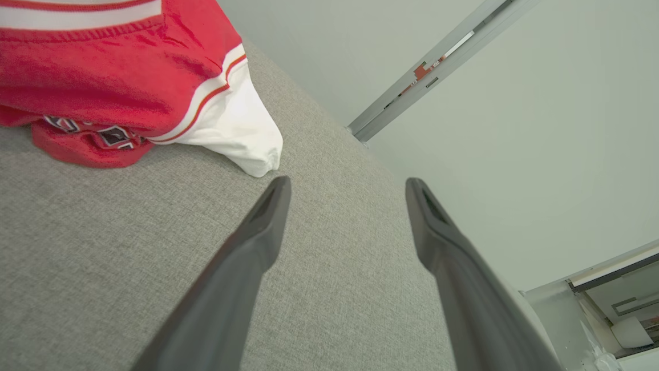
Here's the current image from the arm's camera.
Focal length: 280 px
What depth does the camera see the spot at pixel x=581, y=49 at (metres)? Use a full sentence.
In camera coordinates, the spot at pixel x=581, y=49 has a depth of 0.578 m.
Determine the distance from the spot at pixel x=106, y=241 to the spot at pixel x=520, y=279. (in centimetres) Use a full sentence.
The segment joining the spot at pixel x=106, y=241 and the spot at pixel x=520, y=279 has a length of 132.3 cm.
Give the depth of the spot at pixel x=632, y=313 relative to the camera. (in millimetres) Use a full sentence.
Looking through the camera, the spot at pixel x=632, y=313 is about 3227 mm away.
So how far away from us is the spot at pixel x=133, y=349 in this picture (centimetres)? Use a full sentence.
The camera is separated from the spot at pixel x=133, y=349 by 14.0 cm.
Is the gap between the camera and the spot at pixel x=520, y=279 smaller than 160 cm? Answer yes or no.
Yes.
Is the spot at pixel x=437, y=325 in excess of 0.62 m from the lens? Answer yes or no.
No.
